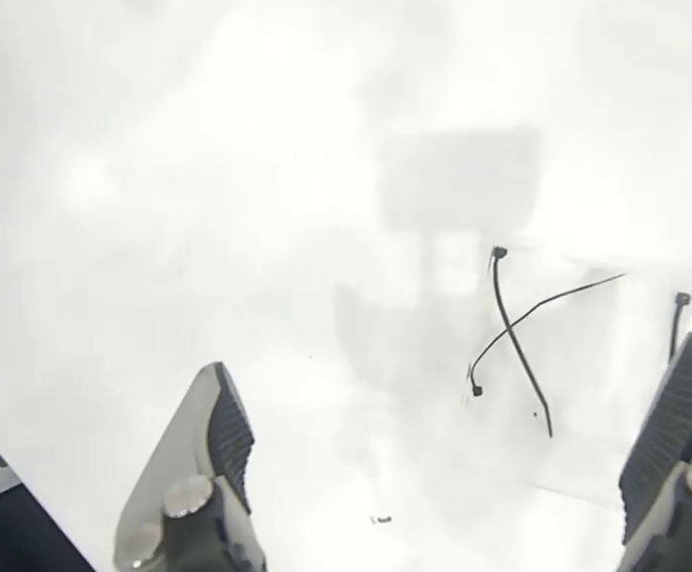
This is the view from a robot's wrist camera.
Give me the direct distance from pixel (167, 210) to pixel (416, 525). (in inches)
Approximately 8.0 inches.
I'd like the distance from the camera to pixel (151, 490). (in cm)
Approximately 9.0 centimetres.
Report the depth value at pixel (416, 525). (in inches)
Approximately 8.8 inches.
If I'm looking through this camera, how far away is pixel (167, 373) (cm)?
Approximately 26.3 centimetres.
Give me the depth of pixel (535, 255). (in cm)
Approximately 17.9 centimetres.
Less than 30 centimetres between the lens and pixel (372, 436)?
Yep.
